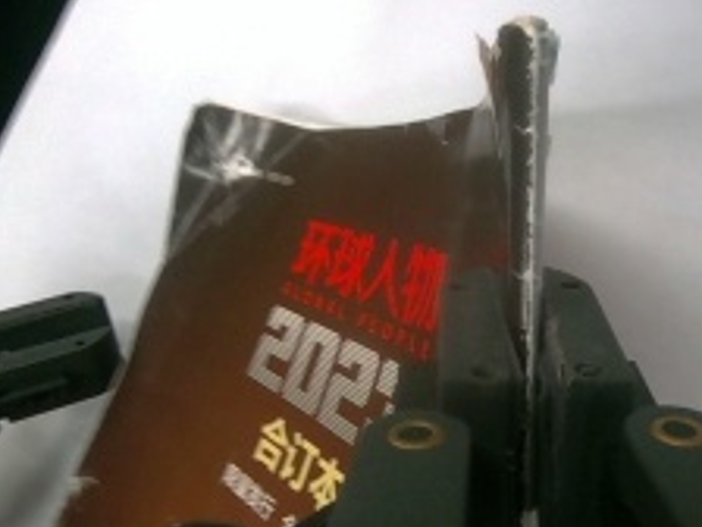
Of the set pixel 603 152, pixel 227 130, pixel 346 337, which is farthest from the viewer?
pixel 227 130

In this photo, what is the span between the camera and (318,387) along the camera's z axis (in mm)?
193

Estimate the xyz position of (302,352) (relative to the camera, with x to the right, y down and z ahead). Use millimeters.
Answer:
(-13, 26, 202)

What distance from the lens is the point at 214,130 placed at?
0.282 metres

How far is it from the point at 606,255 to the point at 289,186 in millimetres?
117

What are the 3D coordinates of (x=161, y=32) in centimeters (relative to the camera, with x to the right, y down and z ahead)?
(-9.3, -11.5, 35.9)

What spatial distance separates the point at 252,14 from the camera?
30.7 cm

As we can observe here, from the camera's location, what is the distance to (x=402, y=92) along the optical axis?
22.4 centimetres

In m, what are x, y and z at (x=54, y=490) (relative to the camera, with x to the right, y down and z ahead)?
(-0.111, 0.086, 0.274)

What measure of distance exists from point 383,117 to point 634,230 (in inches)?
3.92

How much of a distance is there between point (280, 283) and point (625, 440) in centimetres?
16.3

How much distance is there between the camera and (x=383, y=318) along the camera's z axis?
7.32 inches

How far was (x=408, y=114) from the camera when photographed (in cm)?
21.8

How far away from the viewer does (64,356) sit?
0.806 feet

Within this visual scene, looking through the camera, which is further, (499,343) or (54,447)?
(54,447)

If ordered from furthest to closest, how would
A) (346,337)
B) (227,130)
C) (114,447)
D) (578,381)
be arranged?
(227,130), (114,447), (346,337), (578,381)

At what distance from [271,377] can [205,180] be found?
99mm

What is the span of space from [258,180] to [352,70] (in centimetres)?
5.1

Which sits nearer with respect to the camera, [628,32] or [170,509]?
[628,32]

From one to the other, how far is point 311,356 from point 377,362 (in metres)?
0.025

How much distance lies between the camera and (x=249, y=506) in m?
0.193

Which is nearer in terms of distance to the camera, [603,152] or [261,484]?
[603,152]

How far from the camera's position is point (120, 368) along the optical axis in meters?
0.267
